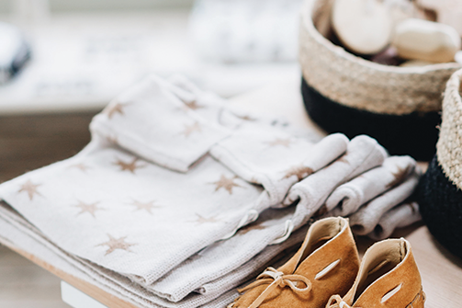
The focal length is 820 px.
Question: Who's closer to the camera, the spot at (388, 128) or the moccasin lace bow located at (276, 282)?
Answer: the moccasin lace bow located at (276, 282)

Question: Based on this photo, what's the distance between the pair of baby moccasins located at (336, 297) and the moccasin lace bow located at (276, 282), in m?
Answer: Somewhere around 0.042 m.

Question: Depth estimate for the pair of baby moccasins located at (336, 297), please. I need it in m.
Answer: Looks like 0.521 m.

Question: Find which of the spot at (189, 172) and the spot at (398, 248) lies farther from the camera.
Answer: Farther: the spot at (189, 172)

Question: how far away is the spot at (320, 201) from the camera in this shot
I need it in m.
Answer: It's about 0.608 m away.

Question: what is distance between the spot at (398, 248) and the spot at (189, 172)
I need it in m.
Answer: Best guess: 0.195 m.

